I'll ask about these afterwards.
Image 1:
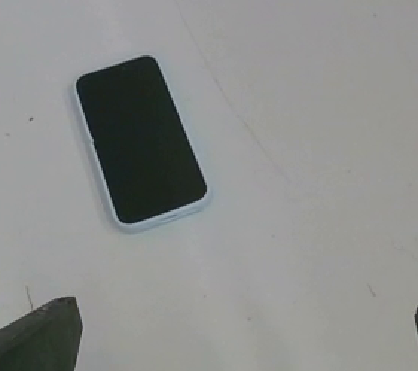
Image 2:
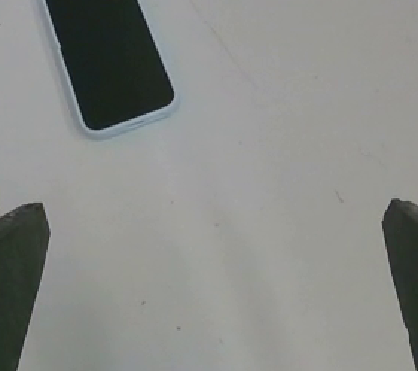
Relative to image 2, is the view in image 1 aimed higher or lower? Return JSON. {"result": "higher"}
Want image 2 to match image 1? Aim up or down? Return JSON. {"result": "up"}
